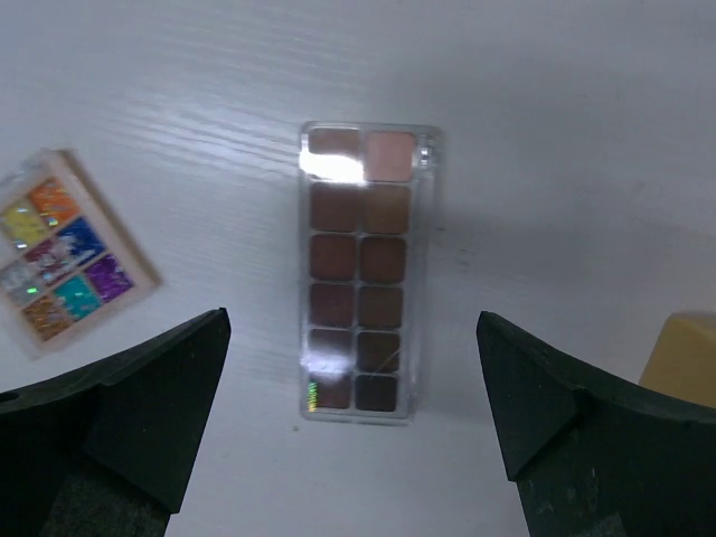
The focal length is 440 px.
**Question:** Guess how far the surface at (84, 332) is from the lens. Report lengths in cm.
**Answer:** Looks like 20.6 cm.

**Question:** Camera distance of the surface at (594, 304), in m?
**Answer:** 0.190 m, roughly.

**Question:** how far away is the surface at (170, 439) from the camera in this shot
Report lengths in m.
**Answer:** It's roughly 0.108 m from the lens.

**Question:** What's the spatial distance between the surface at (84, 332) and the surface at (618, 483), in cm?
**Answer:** Somewhere around 22.2 cm.

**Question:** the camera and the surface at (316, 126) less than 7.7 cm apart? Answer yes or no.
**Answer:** no

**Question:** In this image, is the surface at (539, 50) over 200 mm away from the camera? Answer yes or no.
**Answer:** no

